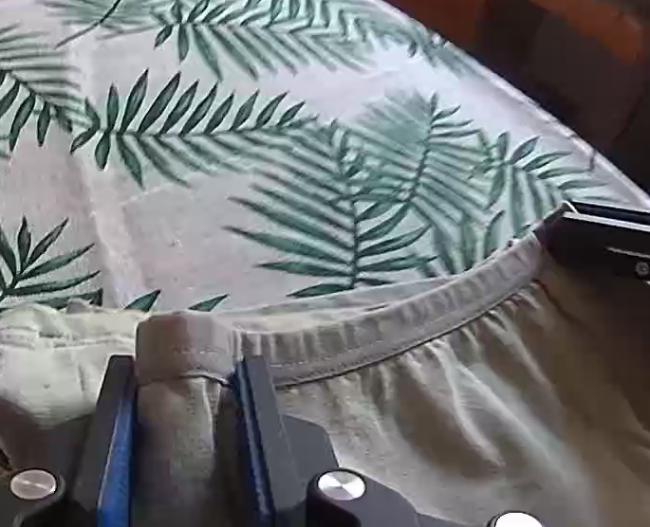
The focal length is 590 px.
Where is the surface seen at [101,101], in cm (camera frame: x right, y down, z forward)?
(-9.1, -6.7, 22.3)

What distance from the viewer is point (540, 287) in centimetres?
18.4

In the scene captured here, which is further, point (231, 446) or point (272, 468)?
point (231, 446)

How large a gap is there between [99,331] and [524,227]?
17.6cm

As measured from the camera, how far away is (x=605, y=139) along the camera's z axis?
2.579 ft

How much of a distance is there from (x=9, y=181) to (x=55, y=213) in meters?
0.024

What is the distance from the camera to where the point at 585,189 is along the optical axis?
0.276 meters

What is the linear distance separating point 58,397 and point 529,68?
1.608m

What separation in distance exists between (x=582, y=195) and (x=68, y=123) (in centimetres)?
23.7

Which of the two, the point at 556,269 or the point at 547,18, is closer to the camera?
the point at 556,269

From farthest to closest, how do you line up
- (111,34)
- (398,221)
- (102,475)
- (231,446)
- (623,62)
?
(623,62)
(111,34)
(398,221)
(231,446)
(102,475)

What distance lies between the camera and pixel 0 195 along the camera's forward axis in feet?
0.583

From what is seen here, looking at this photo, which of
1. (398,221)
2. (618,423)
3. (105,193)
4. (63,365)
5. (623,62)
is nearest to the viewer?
(63,365)

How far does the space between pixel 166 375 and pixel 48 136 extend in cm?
14.0

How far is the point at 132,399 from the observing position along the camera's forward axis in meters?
0.099

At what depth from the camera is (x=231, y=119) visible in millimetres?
237

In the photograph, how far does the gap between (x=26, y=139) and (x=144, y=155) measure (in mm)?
47

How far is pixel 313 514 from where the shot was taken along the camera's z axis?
7.5 centimetres

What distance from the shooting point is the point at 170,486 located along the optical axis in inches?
3.69

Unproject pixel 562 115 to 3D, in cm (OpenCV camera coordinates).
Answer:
(64.7, -37.4, 144.0)

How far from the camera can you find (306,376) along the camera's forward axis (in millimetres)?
146

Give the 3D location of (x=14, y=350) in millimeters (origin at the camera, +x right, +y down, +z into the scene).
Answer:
(-74, 22, 128)

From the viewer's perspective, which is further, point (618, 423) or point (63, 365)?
point (618, 423)
